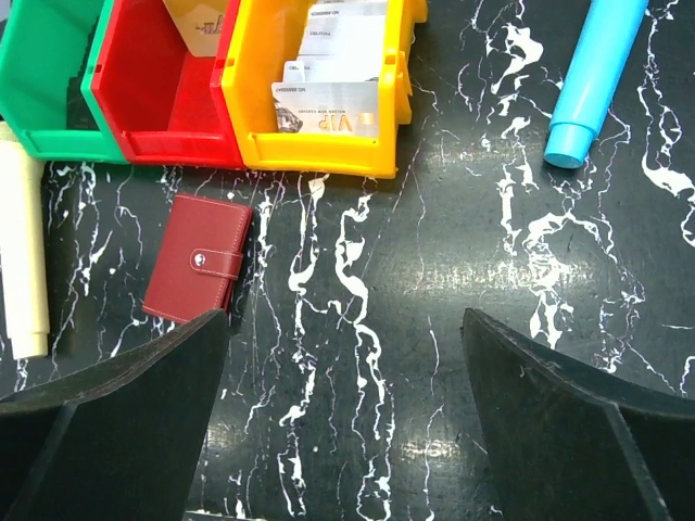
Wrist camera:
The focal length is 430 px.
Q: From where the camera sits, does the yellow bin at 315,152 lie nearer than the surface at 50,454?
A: no
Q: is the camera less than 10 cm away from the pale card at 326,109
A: no
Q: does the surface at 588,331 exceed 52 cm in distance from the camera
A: no
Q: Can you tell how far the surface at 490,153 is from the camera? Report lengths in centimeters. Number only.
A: 31.1
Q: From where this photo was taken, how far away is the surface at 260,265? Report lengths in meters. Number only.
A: 0.349
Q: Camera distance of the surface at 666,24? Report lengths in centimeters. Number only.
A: 29.1
